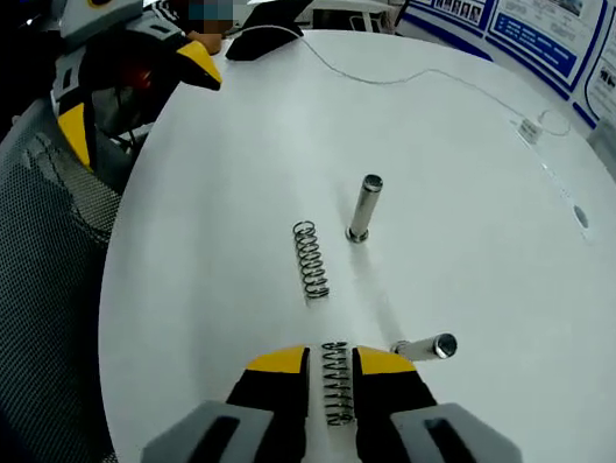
Which one's nearer, the small spring at [335, 381] or point [311, 160]?
[1] the small spring at [335, 381] [2] point [311, 160]
[1] the small spring at [335, 381]

Straight-line distance, point [171, 96] to point [311, 160]?
[1] 294 mm [2] 135 mm
[1] 294 mm

Ranking point [263, 149] and point [344, 370] by distance from the camera, which comes out farther?
[1] point [263, 149] [2] point [344, 370]
[1] point [263, 149]

Is point [473, 239] less than 390 mm from the camera?
[1] No [2] Yes
[2] Yes

Compute the depth of point [360, 175] in camera coordinates.
[1] 332 mm [2] 210 mm [3] 84 mm [4] 133 mm
[2] 210 mm

Check: point [171, 96] nearer than 470 mm to camera?
[1] Yes [2] No
[1] Yes

In this picture, how far from the camera is point [522, 191]?
[1] 95 mm [2] 989 mm [3] 208 mm [4] 454 mm
[3] 208 mm

